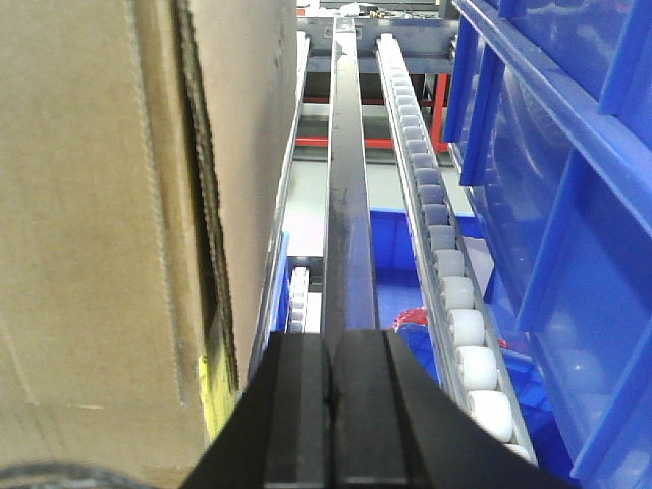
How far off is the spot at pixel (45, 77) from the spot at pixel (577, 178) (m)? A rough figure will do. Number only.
0.26
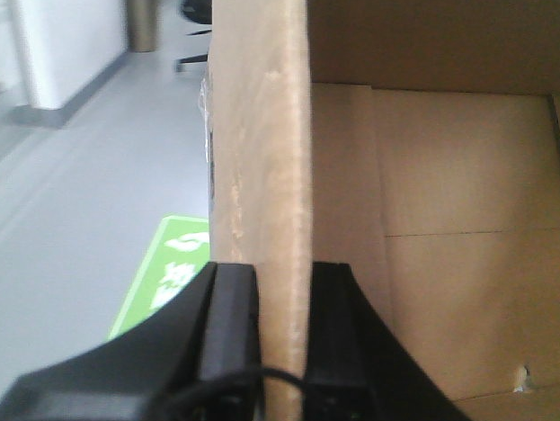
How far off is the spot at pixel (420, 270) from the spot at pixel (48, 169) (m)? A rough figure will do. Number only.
2.27
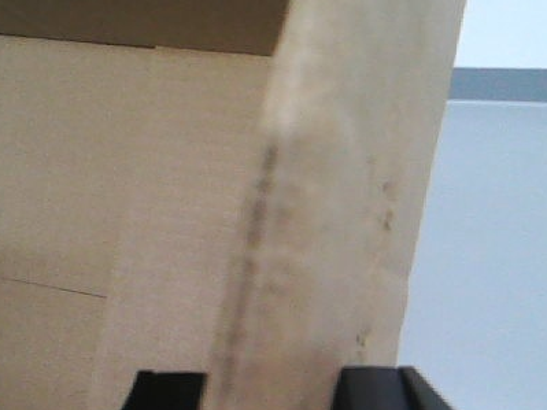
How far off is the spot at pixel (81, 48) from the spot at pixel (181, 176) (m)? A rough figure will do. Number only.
0.10
